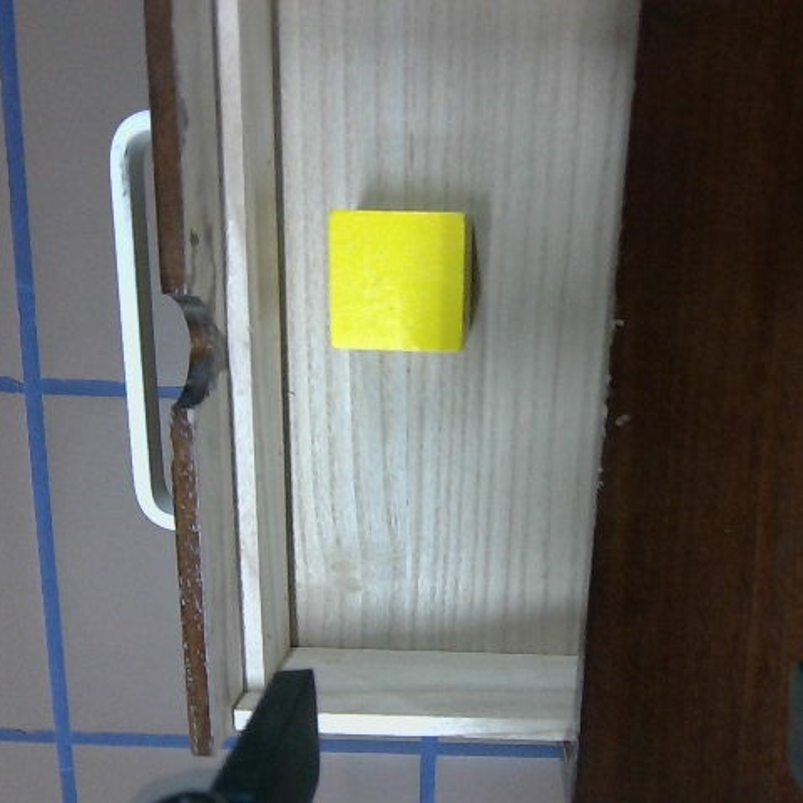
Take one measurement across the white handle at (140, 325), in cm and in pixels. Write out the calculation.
Actual size ≈ 16.0 cm
Endpoints: (128, 117), (152, 521)
Size in pixels = √((152 - 128)² + (521 - 117)²) = 405 px
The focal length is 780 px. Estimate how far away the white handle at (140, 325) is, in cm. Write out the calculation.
Depth = focal length × actual size / size in pixels = 780 × 16.0 / 405 = 30.8 cm
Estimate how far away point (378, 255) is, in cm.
27.6
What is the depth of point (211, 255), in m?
0.275
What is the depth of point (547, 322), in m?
0.329
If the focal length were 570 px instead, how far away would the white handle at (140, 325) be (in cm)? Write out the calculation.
Depth = focal length × actual size / size in pixels = 570 × 16.0 / 405 = 22.5 cm
